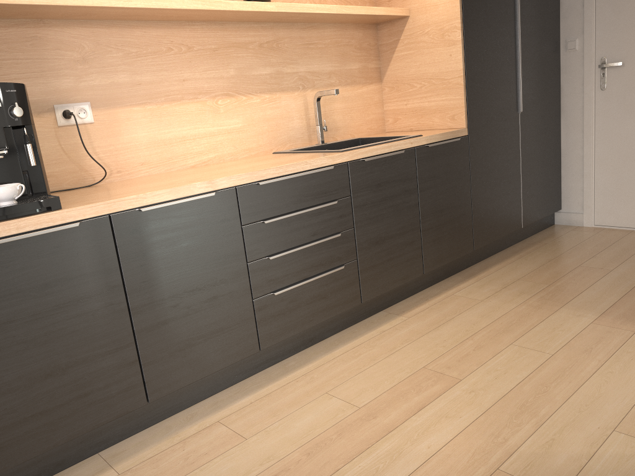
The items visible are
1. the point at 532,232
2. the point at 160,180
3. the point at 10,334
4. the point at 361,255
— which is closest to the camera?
the point at 10,334

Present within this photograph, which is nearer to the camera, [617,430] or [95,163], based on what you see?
[617,430]

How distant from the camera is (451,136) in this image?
120 inches

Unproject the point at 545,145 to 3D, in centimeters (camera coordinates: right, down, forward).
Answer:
(158, -64, 380)

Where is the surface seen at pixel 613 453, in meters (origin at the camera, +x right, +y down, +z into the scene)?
(0.86, 0.63, 1.59)

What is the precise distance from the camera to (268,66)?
113 inches

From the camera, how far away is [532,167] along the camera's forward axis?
3.71 meters

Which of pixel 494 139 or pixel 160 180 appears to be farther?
pixel 494 139

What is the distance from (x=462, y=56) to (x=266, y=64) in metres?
1.08

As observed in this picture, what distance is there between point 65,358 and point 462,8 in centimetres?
260

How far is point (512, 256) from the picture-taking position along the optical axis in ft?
11.5

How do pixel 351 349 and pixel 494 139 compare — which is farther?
pixel 494 139

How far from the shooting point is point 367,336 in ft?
8.44

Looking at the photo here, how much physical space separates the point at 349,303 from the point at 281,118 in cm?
108

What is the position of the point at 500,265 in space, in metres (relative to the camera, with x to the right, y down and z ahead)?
(1.11, 0.17, 3.35)

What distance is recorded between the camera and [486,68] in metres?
3.21

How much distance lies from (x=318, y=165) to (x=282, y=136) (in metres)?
0.67

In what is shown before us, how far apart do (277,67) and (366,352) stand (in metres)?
1.55

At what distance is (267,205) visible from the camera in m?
2.22

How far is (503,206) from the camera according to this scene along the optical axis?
3.50 meters

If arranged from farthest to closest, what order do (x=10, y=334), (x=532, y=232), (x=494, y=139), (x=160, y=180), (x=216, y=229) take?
1. (x=532, y=232)
2. (x=494, y=139)
3. (x=160, y=180)
4. (x=216, y=229)
5. (x=10, y=334)

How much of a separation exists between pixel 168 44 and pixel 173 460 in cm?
176

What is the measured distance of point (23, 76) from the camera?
2.11 m
